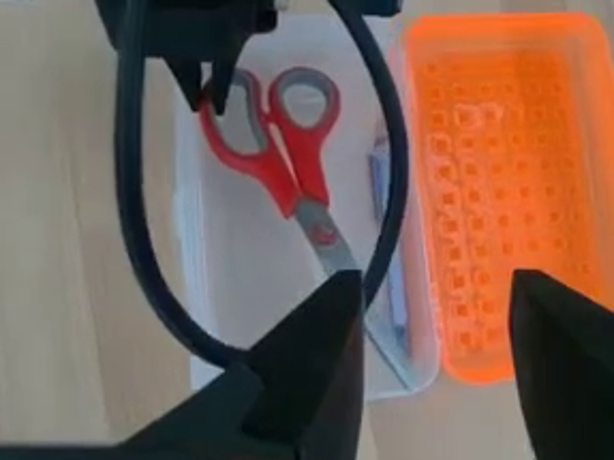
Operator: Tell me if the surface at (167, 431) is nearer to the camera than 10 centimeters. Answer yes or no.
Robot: Yes.
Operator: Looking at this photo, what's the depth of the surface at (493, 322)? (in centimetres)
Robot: 41.9 centimeters.
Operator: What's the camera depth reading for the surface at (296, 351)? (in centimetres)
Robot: 7.9 centimeters.
